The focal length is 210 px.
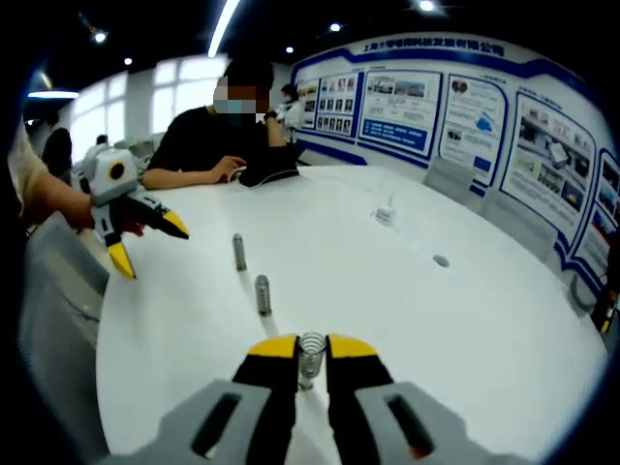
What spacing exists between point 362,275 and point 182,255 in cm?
29.8

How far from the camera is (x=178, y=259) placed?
284mm

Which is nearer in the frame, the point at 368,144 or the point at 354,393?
the point at 354,393

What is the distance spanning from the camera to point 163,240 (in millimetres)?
319

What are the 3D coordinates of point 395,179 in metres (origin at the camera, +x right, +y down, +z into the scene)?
(0.391, -0.283, 0.884)

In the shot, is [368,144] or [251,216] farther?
[368,144]

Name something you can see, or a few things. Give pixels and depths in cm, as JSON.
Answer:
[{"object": "seated person", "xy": [208, 140], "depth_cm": 60.7}]

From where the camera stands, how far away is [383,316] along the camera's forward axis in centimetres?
23.9

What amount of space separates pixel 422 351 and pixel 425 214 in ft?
1.556

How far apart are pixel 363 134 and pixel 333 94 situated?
101.2 cm

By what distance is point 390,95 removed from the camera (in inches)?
74.68

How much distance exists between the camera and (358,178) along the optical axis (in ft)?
2.585

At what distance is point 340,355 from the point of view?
81 mm

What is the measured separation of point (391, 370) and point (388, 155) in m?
2.552

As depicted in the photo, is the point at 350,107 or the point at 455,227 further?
the point at 350,107

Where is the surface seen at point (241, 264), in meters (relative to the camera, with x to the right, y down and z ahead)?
(-0.103, 0.037, 0.281)

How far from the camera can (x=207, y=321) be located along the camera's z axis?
0.204 metres

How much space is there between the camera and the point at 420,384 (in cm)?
15.6
